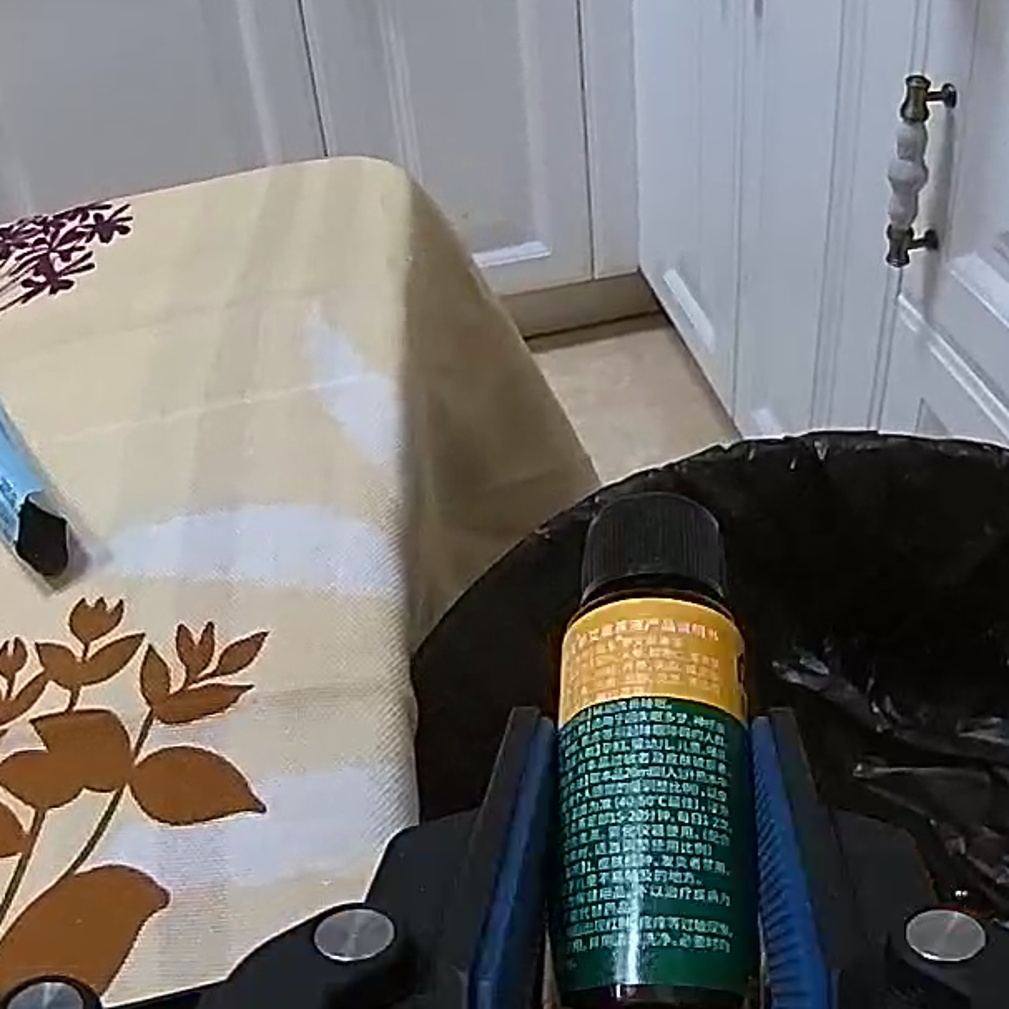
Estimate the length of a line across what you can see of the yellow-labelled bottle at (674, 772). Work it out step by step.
Physical size ≈ 2.1 cm
Opposite edges: (559, 772), (748, 772)
Size in the image = 748 - 559 = 189 px
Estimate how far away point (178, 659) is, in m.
0.171
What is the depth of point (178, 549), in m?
0.191
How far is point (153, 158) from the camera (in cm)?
97.2
